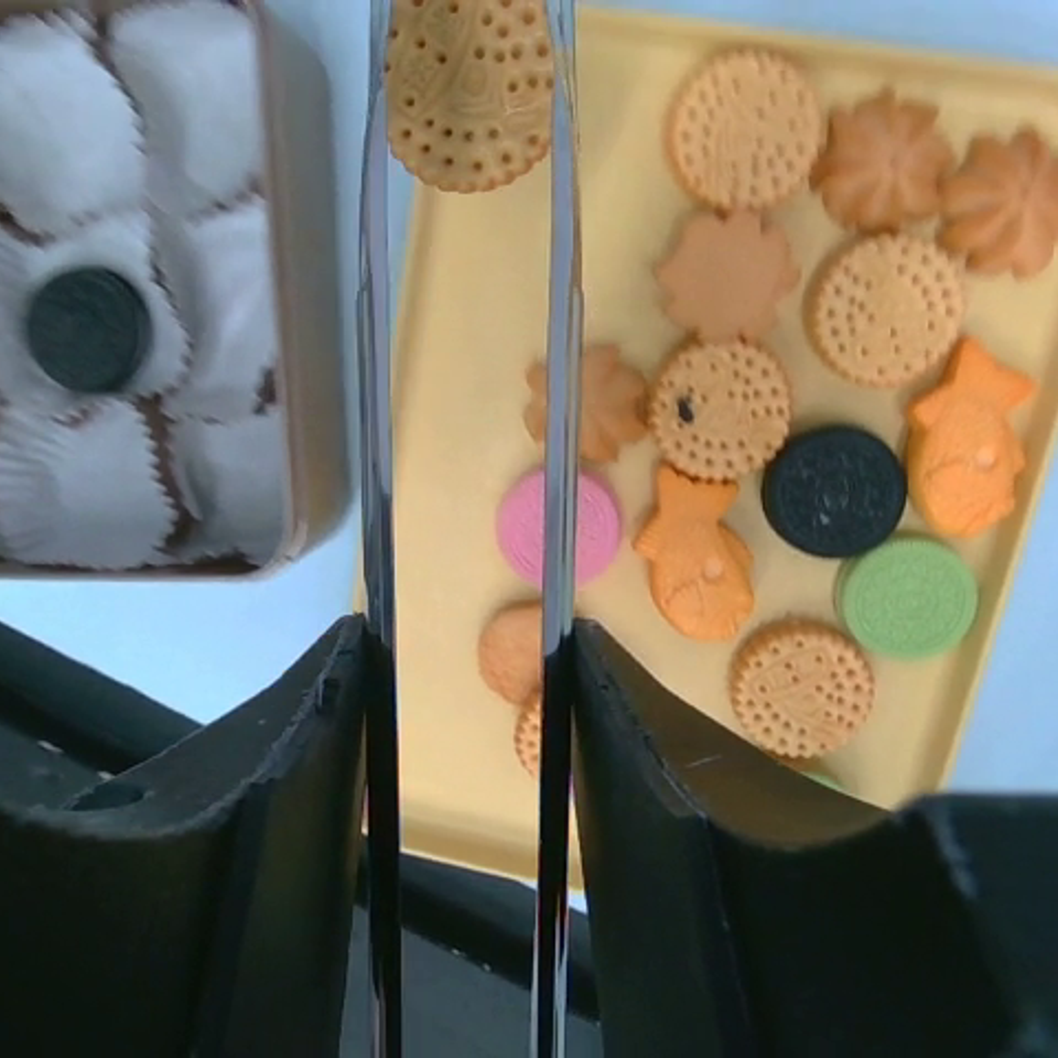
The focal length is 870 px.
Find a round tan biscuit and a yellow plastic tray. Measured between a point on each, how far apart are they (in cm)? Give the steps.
Round tan biscuit: pixel (470, 67), depth ≈ 19.7 cm
Yellow plastic tray: pixel (474, 270), depth ≈ 30.0 cm
Gap across the image ≈ 1.5 cm
Depth gap = 30.0 - 19.7 = 10.3 cm
Distance = √(gap across the image² + depth gap²) = √(1.5² + 10.3²) = 10.4 cm
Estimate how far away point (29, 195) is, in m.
0.306
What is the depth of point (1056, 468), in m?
0.287
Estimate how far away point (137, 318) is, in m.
0.311
